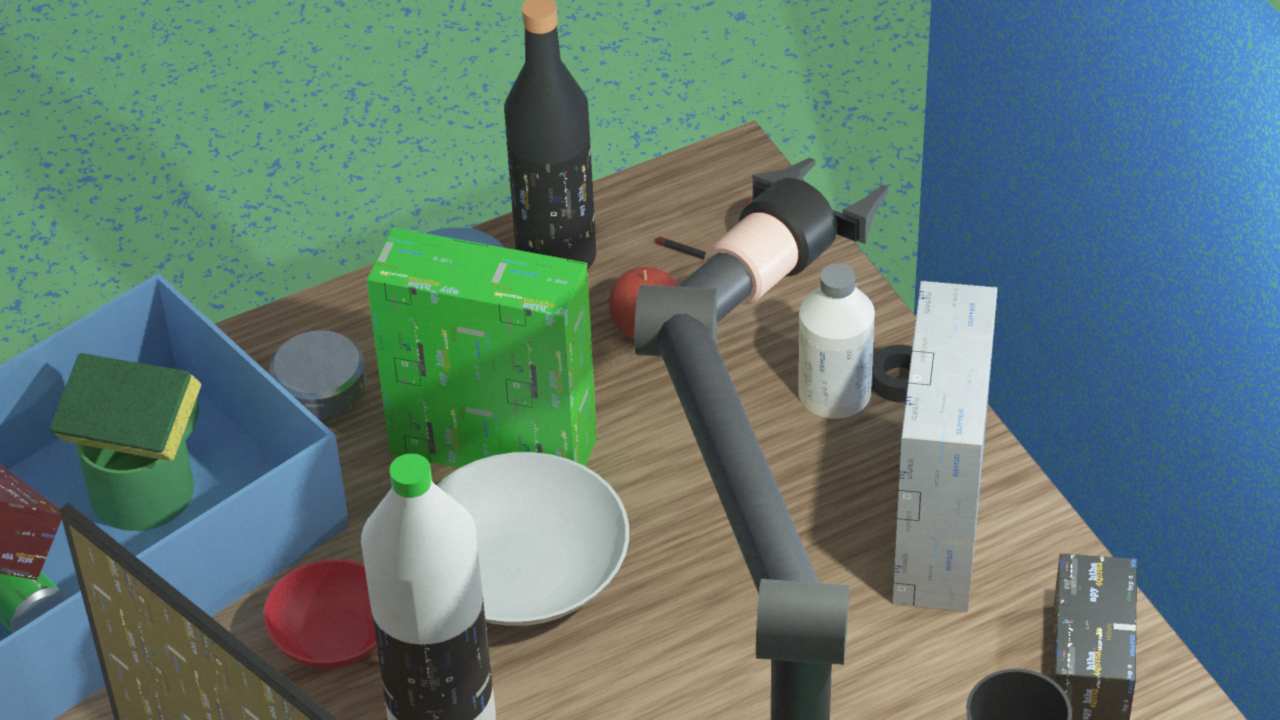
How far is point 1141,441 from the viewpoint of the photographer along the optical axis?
2.895 metres

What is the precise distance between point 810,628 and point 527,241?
904 millimetres

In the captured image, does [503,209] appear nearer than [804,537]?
No

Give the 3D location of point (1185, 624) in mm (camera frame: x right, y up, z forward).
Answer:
(538, -261, 2953)

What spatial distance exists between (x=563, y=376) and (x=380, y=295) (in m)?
0.167

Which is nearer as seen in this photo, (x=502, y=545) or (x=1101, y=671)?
(x=1101, y=671)

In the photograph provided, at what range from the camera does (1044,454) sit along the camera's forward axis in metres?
3.112

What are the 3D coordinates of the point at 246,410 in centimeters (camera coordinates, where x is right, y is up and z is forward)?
(-34.7, -4.5, 263.9)

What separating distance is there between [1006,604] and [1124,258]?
428 mm

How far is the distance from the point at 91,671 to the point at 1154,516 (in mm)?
1067

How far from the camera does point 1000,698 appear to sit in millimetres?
2381

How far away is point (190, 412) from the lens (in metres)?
2.540

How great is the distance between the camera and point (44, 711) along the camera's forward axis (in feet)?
8.043

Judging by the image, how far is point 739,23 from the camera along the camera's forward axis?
13.308 feet

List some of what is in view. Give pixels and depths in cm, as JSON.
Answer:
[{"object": "can", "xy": [321, 372], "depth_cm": 267.7}, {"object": "box", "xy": [481, 350], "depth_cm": 251.6}]

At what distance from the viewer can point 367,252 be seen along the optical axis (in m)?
3.775

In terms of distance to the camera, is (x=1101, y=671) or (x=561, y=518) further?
(x=561, y=518)

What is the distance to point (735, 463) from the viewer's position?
6.780ft
